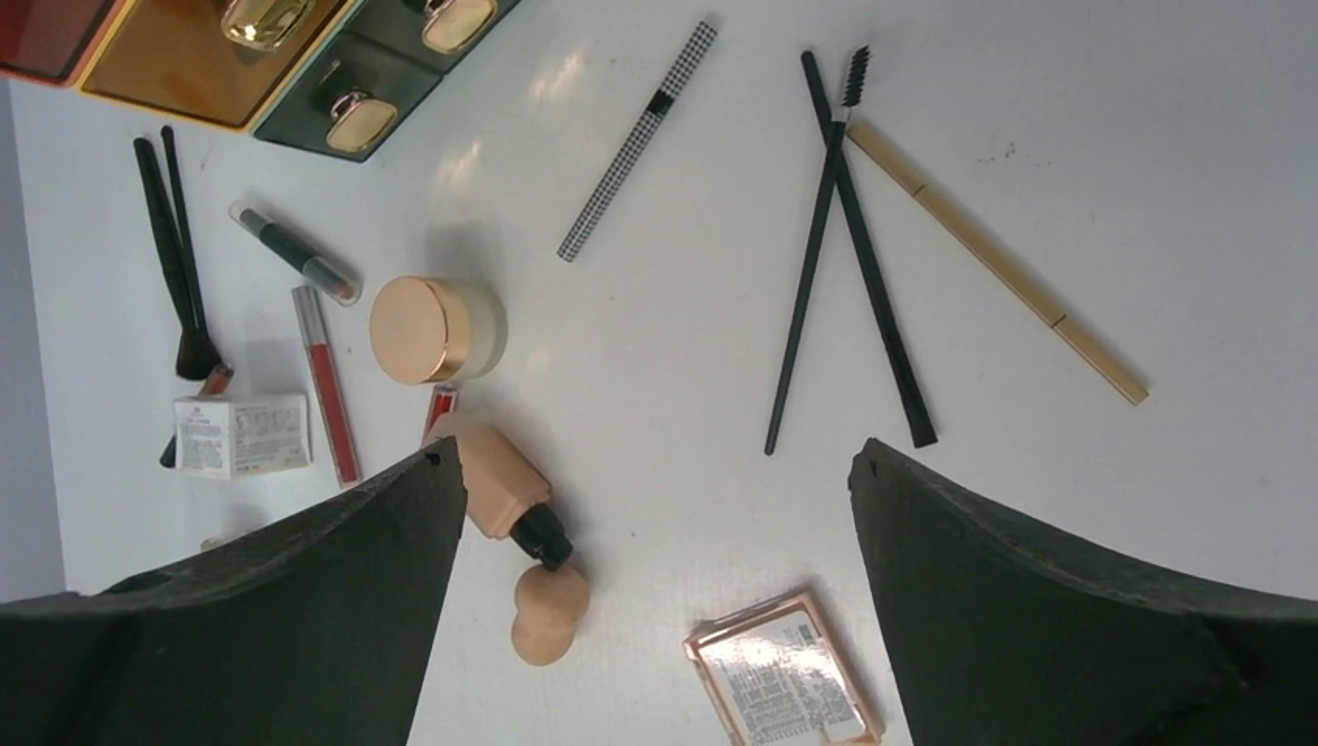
Q: Figure out whether the black brush located at (858,66) or the gold-lidded jar located at (437,317) is nearer the camera.
[A] the black brush
[B] the gold-lidded jar
A: A
Q: How wide must the gripper open to fit around the white box?
[A] 8cm
[B] 5cm
[C] 23cm
[D] 14cm
A: B
Q: Estimate, in the real 3D scene, the distance from the white box located at (244,439) to the black brush located at (858,66).
[A] 56cm
[B] 28cm
[C] 40cm
[D] 20cm
A: C
Q: How broad is the gold-lidded jar located at (437,317)?
[A] 14cm
[B] 7cm
A: B
Q: From this vantage point, how far off is the white box?
[A] 40cm
[B] 79cm
[C] 298cm
[D] 153cm
A: A
